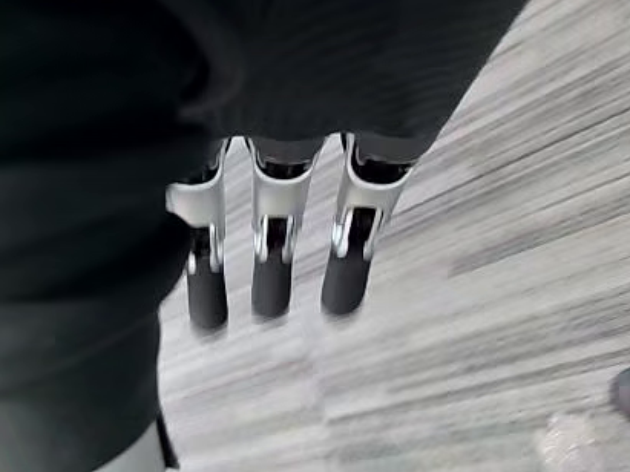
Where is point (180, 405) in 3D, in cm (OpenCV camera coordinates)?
(-22.5, 28.5, 72.9)

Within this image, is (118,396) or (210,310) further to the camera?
(210,310)

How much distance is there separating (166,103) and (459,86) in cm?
6.3

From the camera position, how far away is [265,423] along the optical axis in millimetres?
649

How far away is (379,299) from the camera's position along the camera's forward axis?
2.034ft

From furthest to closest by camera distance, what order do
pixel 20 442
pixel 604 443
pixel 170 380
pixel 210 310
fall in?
pixel 170 380 > pixel 604 443 > pixel 210 310 > pixel 20 442

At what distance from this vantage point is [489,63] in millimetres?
642

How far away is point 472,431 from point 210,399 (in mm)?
381

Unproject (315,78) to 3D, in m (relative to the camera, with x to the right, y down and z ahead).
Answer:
(0.000, -0.026, 0.083)

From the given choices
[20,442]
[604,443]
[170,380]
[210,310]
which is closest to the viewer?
[20,442]

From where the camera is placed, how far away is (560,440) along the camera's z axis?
1.709 ft

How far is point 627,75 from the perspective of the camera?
0.588 meters

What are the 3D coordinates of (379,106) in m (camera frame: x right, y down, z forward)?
(0.012, -0.024, 0.096)

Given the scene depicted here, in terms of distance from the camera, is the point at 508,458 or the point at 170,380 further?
the point at 170,380

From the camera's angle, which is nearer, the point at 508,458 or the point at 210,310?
the point at 210,310

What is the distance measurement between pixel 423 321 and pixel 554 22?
373 millimetres

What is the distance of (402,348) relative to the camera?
595 millimetres

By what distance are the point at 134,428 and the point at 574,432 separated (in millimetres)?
576

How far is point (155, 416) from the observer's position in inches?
2.71

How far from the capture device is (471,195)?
2.014 ft

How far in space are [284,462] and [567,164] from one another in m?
0.509

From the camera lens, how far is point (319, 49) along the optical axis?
0.248 feet

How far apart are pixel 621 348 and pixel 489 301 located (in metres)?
0.131
